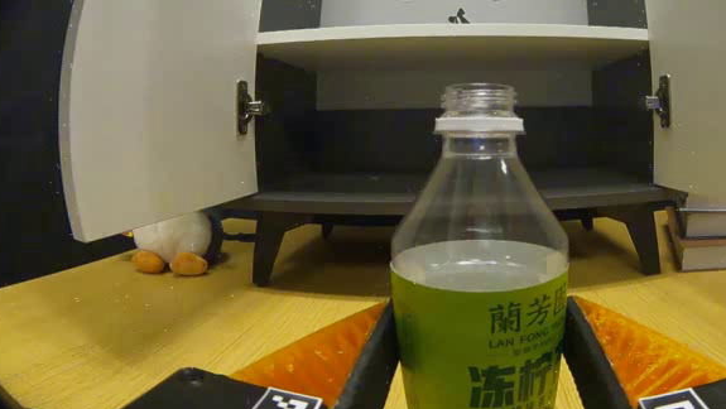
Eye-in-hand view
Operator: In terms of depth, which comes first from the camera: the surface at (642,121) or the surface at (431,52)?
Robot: surface at (642,121)
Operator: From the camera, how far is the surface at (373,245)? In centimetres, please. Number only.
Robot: 66.3
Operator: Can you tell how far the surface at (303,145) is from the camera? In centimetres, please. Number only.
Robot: 60.0
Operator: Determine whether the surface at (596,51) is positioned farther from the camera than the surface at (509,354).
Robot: Yes
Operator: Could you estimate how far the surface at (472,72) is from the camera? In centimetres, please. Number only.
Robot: 58.0
